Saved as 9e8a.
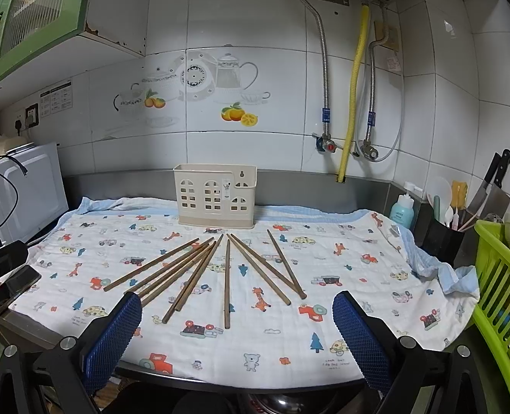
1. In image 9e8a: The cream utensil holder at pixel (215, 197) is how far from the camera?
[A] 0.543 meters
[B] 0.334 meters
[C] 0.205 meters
A
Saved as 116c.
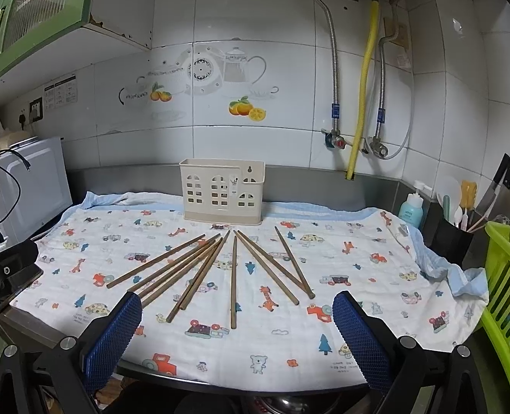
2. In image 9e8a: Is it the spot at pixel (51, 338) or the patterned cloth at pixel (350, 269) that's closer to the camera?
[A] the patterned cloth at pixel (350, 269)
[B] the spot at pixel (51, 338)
B
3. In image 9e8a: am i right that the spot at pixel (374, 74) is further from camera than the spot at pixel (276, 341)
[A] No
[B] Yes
B
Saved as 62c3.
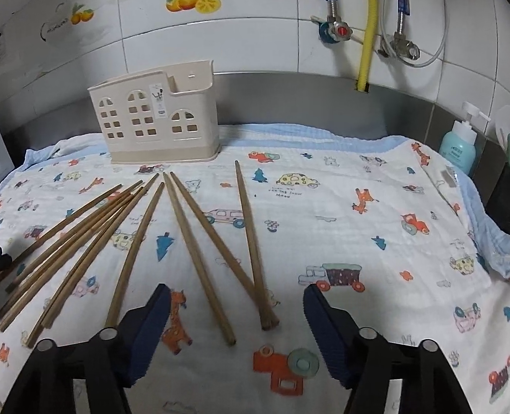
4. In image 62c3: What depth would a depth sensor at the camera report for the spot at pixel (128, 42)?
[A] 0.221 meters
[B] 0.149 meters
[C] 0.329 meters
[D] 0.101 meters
C
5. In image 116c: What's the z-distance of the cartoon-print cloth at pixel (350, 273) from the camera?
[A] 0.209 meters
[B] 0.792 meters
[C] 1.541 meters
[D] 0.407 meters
D
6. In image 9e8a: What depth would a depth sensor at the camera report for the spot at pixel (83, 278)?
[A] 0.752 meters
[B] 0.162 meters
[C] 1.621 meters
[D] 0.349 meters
D
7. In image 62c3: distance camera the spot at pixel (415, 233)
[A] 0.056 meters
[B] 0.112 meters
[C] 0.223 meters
C
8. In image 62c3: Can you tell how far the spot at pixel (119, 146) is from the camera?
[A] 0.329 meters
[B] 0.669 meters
A
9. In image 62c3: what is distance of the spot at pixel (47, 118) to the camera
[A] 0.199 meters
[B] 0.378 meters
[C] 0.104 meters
B
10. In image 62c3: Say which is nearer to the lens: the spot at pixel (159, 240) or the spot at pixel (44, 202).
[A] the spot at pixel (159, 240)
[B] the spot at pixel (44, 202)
A
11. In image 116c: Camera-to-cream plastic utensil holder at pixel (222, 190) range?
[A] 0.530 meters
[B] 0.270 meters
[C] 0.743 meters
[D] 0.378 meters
A
